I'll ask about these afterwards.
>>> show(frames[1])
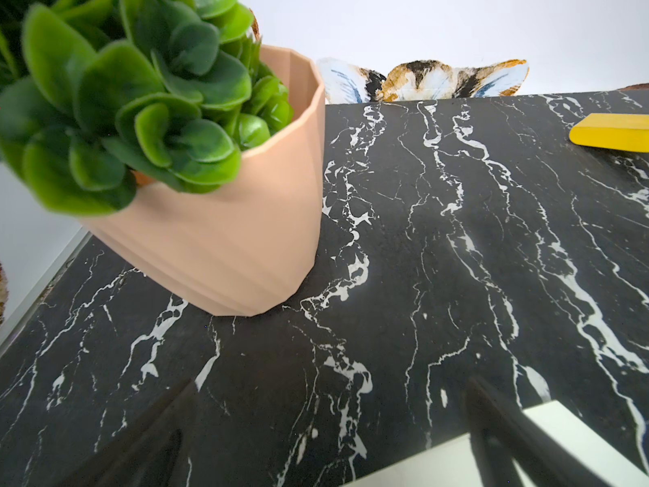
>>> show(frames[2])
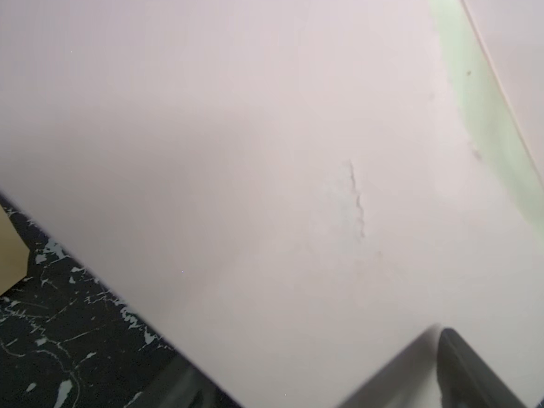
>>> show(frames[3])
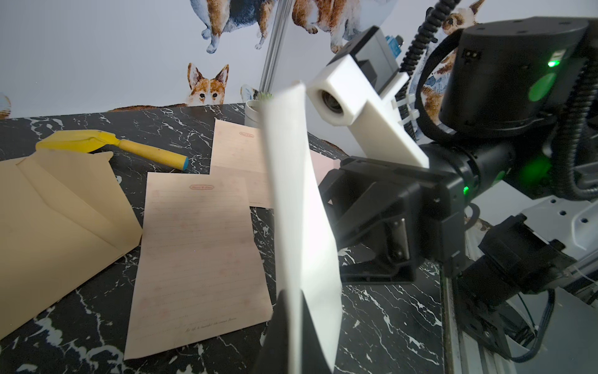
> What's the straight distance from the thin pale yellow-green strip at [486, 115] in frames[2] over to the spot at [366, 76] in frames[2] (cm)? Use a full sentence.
Going straight from the thin pale yellow-green strip at [486, 115] in frames[2] to the spot at [366, 76] in frames[2] covers 3.5 cm.
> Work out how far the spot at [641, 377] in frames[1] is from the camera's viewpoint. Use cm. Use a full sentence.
The distance from the camera to the spot at [641, 377] in frames[1] is 14.7 cm.
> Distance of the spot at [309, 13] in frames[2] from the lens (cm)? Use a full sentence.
Relative to the camera, the spot at [309, 13] in frames[2] sits at a depth of 5.7 cm.
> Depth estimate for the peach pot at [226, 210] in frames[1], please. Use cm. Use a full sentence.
The peach pot at [226, 210] in frames[1] has a depth from the camera of 10.5 cm.
